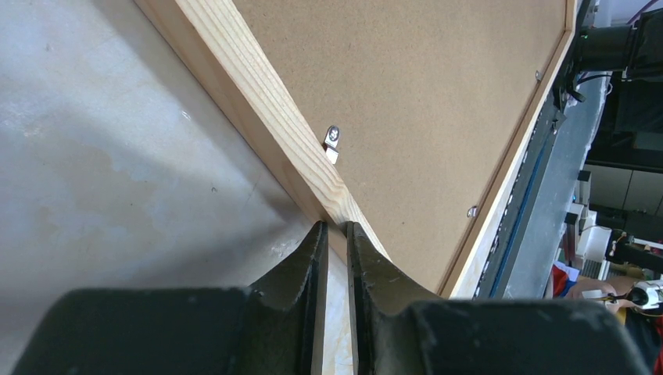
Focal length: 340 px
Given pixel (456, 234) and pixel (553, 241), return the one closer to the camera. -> Pixel (456, 234), by the look of it.
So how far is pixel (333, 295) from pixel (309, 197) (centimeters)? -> Approximately 7.8 centimetres.
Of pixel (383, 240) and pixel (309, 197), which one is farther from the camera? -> Probably pixel (383, 240).
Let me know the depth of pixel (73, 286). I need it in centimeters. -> Approximately 9.3 centimetres.
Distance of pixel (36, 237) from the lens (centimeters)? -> It's about 8.5 centimetres away.
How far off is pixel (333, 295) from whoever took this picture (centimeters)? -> I'd say 18.8 centimetres.
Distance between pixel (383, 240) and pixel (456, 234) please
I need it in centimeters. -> My estimate is 10.9 centimetres.
